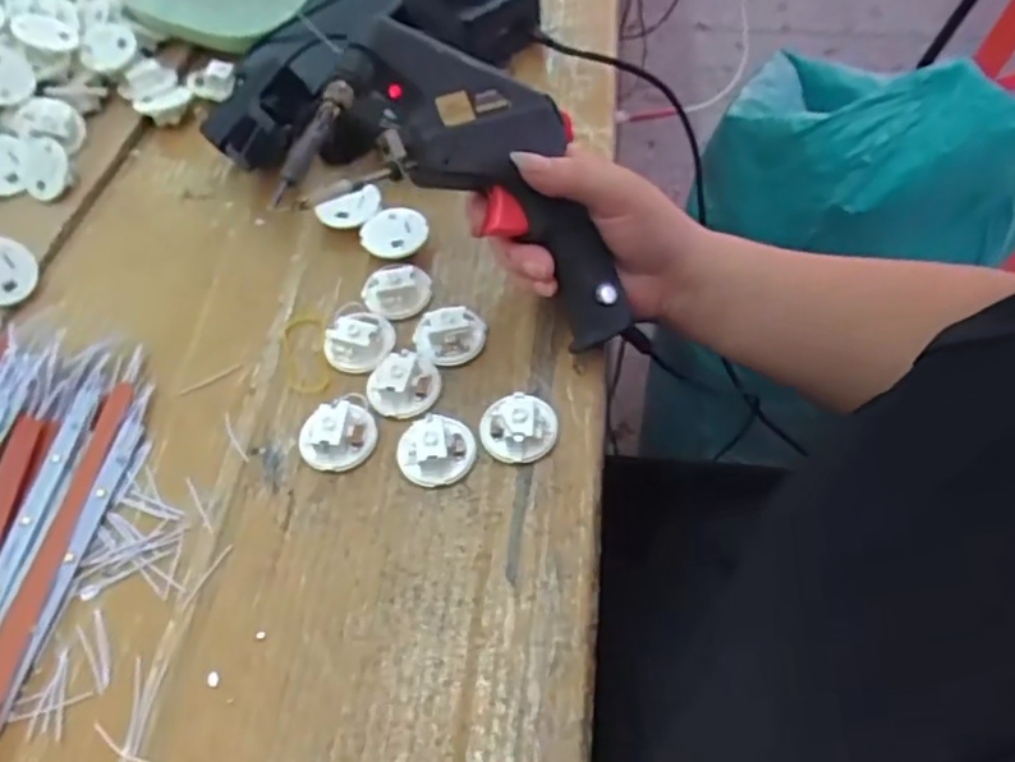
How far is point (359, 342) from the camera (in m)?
0.414
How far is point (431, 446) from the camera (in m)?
0.376
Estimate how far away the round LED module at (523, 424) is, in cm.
39.1
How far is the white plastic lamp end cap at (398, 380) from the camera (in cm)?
40.5
